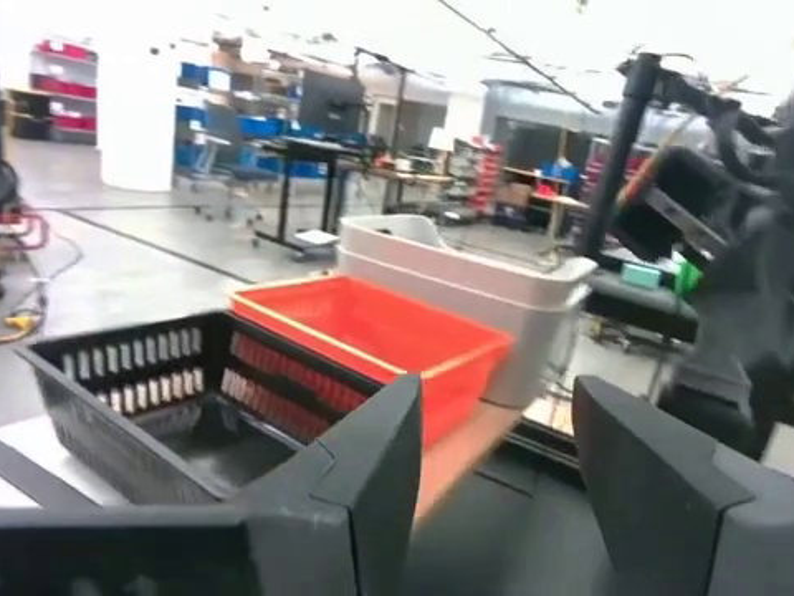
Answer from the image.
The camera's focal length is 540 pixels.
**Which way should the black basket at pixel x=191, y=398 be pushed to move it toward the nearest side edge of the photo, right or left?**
left

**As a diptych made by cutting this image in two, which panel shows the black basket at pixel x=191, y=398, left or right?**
left

